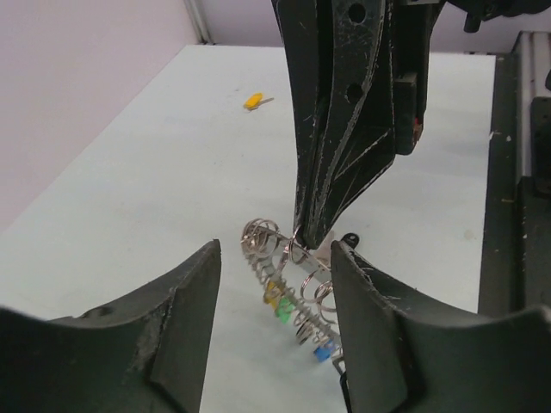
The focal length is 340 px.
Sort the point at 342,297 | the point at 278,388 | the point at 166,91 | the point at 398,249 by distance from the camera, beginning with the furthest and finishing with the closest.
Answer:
the point at 166,91 > the point at 398,249 > the point at 278,388 > the point at 342,297

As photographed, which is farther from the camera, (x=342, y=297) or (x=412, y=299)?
(x=342, y=297)

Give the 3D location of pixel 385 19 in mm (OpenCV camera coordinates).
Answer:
(48, -85, 149)

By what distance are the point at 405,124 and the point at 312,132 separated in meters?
0.06

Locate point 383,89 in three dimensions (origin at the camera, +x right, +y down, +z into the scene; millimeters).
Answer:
(55, -63, 175)

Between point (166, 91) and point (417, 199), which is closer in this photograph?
point (417, 199)

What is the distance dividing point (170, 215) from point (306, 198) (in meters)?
0.39

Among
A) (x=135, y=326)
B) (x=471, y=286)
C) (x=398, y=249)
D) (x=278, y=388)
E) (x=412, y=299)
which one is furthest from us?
(x=398, y=249)

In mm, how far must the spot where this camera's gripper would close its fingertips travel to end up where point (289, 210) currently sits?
335

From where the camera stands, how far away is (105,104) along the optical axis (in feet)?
2.25

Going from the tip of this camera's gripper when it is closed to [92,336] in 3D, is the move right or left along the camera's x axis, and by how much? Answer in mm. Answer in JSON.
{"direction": "left", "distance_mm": 25}

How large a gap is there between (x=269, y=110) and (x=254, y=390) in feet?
1.57

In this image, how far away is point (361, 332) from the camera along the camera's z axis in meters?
0.10

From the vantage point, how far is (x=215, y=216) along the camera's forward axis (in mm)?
503

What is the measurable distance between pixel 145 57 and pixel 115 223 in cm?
43.5

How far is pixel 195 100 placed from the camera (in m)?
0.71

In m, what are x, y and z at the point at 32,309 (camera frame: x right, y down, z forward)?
(-0.337, 0.137, 0.455)

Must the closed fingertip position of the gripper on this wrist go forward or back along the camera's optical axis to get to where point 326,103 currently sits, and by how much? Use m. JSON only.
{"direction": "forward", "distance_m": 0.023}

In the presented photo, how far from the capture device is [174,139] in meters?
0.64

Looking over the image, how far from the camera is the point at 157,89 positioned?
763 mm

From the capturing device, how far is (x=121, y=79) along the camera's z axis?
27.94 inches

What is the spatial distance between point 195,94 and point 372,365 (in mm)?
730

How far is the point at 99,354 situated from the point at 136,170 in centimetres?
60.0

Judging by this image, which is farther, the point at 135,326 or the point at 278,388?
the point at 278,388

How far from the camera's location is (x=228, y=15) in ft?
2.78

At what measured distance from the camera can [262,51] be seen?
0.79 metres

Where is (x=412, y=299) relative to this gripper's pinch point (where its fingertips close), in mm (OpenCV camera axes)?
(36, 5, -65)
